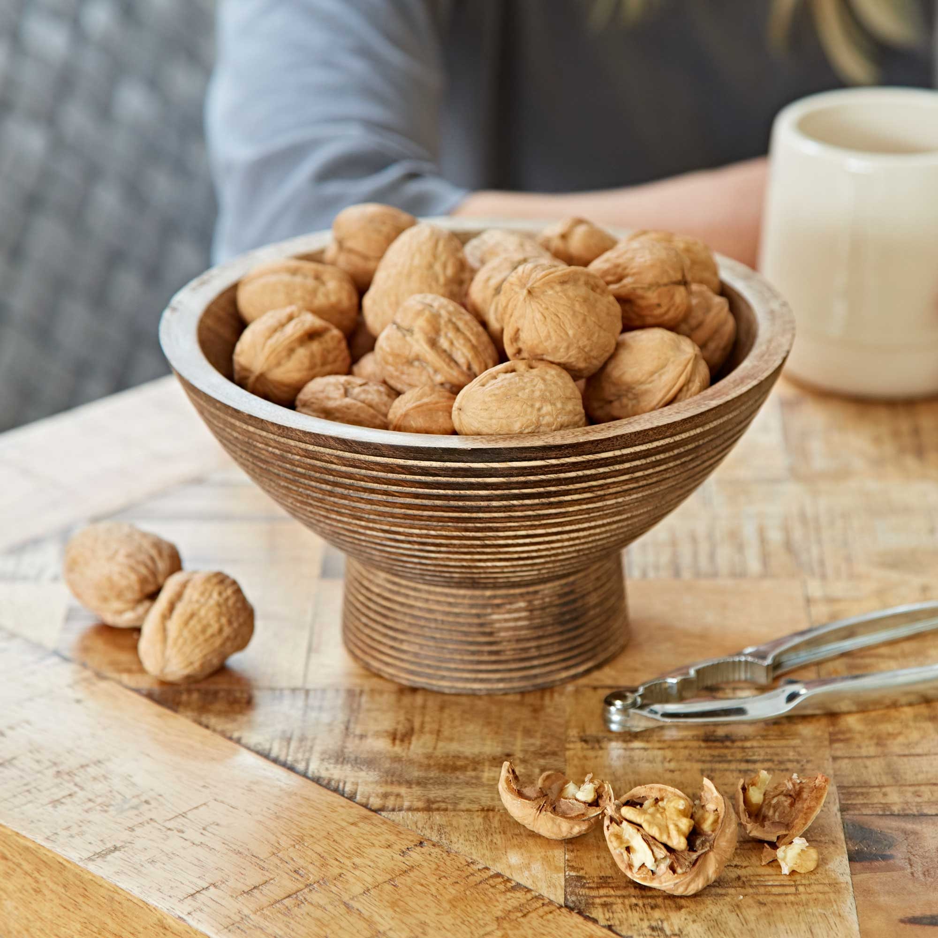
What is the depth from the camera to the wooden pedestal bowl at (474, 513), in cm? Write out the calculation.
Edges: (158, 334), (793, 334)
Actual size parallel to the image plane ≈ 17.7 cm
Size in the image = 793 − 158 = 635 px
Focal length ≈ 2560 px
Depth = focal length × actual size / size in the image = 2560 × 17.7 / 635 = 71.4 cm
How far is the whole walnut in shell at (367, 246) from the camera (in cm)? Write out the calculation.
Edges: (413, 216), (358, 290)
Actual size parallel to the image plane ≈ 2.8 cm
Size in the image = √((413 − 358)² + (290 − 216)²) = 92 px
Depth = focal length × actual size / size in the image = 2560 × 2.8 / 92 = 77.9 cm
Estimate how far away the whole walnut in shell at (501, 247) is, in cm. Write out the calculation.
Edges: (464, 254), (536, 240)
Actual size parallel to the image plane ≈ 2.2 cm
Size in the image = √((536 − 464)² + (254 − 240)²) = 73 px
Depth = focal length × actual size / size in the image = 2560 × 2.2 / 73 = 77.2 cm
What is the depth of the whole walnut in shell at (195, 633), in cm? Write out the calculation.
Edges: (141, 628), (254, 628)
Actual size parallel to the image plane ≈ 3.3 cm
Size in the image = 254 − 141 = 113 px
Depth = focal length × actual size / size in the image = 2560 × 3.3 / 113 = 74.8 cm
